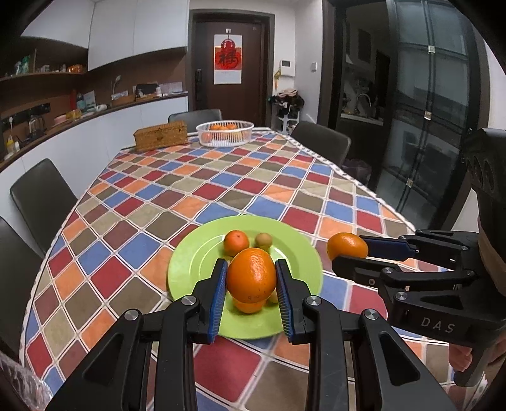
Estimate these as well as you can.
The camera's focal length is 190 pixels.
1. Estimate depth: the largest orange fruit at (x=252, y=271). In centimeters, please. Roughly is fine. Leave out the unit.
10
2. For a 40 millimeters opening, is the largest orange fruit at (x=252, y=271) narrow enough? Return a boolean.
True
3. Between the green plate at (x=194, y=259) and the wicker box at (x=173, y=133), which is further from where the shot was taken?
wicker box
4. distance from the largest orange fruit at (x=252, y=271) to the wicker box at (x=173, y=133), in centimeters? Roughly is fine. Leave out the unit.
86
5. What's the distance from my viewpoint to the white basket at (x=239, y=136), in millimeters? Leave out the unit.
786
